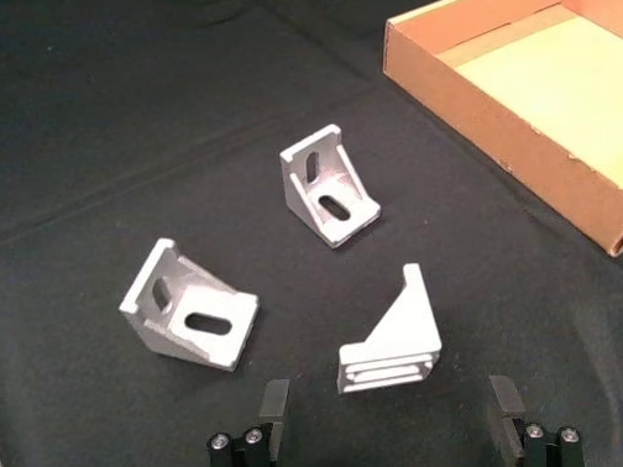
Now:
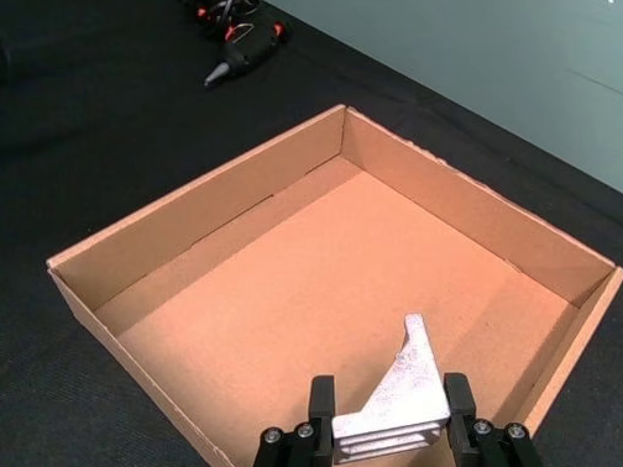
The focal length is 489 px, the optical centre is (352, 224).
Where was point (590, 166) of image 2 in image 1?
out of view
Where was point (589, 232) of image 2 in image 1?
out of view
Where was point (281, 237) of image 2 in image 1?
[519, 49]
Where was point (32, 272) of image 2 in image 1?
[349, 49]
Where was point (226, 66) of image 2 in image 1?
out of view
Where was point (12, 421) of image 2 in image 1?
[360, 120]
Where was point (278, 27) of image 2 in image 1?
out of view
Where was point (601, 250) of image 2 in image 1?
out of view
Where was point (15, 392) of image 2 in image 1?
[357, 106]
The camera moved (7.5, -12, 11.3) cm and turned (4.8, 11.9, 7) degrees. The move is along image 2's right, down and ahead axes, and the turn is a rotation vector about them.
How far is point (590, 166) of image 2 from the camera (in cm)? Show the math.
Same point in image 1: out of view, so can't triangulate
Estimated depth ≈ 65.1 cm
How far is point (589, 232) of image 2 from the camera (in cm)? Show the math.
Same point in image 1: out of view, so can't triangulate
Estimated depth ≈ 32.8 cm
